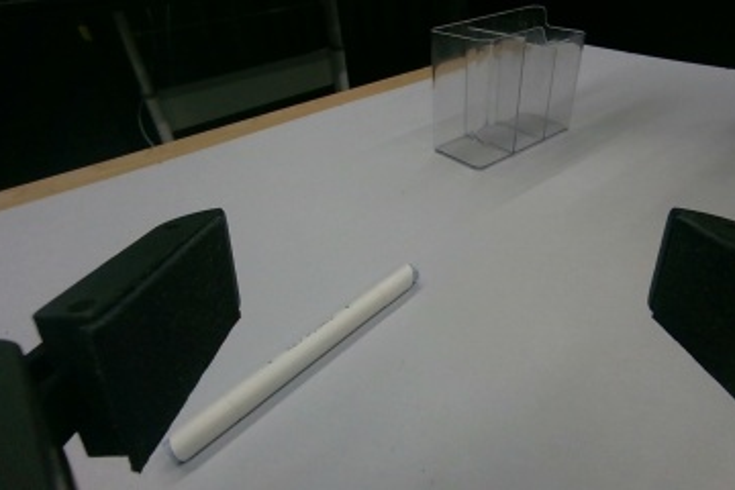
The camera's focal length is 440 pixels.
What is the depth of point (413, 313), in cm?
24.6
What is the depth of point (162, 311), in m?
0.066
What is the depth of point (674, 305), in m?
0.090
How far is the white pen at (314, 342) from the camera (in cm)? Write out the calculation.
Actual span ≈ 14.4 cm
Endpoints: (172, 453), (412, 267)
Apparent span = √((412 − 172)² + (453 − 267)²) = 304 px
Depth = focal length × actual span ÷ apparent span = 440 × 14.4 ÷ 304 = 20.8 cm
